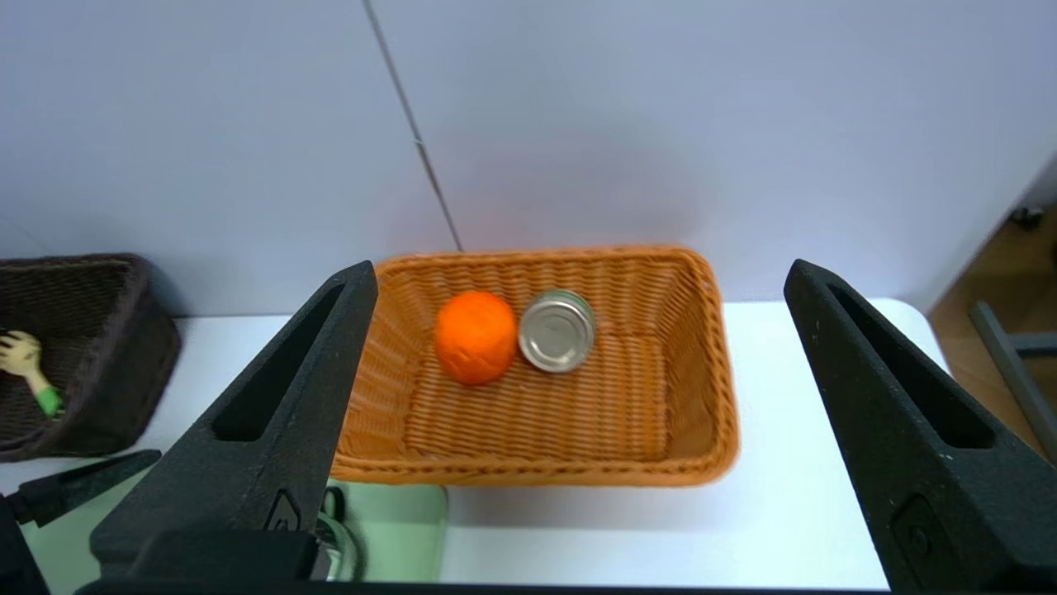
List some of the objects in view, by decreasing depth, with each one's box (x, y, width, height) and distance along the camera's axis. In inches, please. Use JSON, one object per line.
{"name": "wooden fork", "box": [0, 331, 64, 87], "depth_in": 21.6}
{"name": "silver can", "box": [519, 289, 76, 84], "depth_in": 17.8}
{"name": "dark brown basket", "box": [0, 255, 180, 206], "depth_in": 17.5}
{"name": "orange wicker basket", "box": [331, 246, 408, 240], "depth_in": 17.5}
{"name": "orange ball", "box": [434, 291, 84, 94], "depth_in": 17.1}
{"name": "green cutting board", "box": [23, 471, 425, 124], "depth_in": 16.5}

